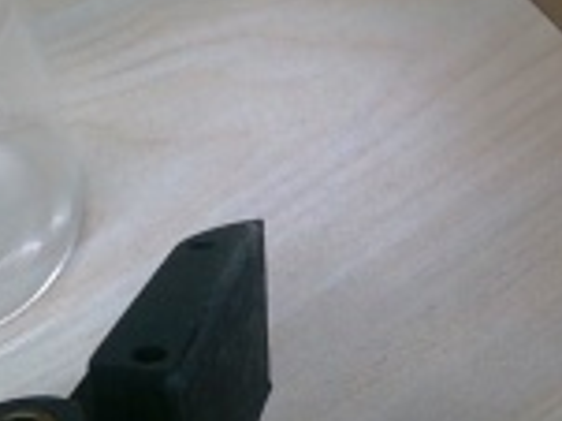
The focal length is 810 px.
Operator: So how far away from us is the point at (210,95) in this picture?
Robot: Roughly 163 mm.
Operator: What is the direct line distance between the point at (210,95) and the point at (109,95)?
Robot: Roughly 19 mm.
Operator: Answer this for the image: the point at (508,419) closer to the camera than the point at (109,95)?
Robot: Yes.
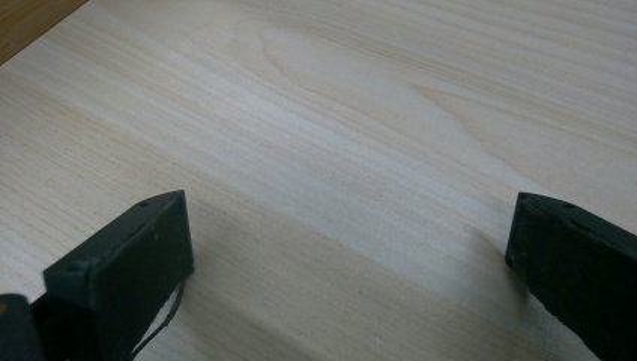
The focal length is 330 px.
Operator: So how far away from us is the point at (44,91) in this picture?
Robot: Roughly 137 mm.
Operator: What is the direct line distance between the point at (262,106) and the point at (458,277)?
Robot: Roughly 93 mm.
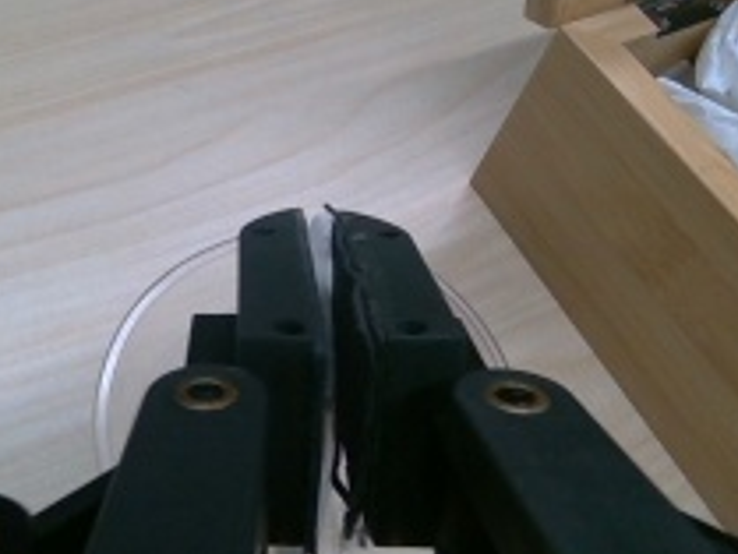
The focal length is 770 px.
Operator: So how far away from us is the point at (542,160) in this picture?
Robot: Roughly 246 mm.
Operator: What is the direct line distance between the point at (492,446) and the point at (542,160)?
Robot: Roughly 188 mm.
